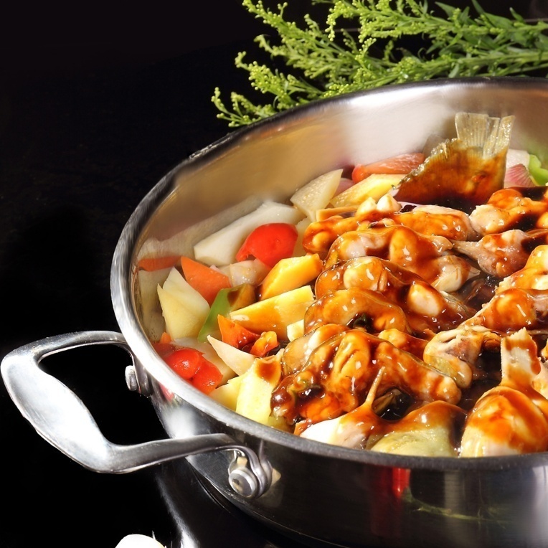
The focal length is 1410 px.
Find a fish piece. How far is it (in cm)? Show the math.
Position in the image: (356, 378)
Opposite edges: (275, 388), (452, 379)
Size in pixels = sqrt((452 - 275)^2 + (388 - 379)^2) = 177 px
Actual size ≈ 6.4 cm
Distance from the camera = focal length * actual size / size in pixels = 1410 * 6.4 / 177 = 51.0 cm
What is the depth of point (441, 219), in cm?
60.9
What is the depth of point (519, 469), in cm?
44.5
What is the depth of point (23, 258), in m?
0.683
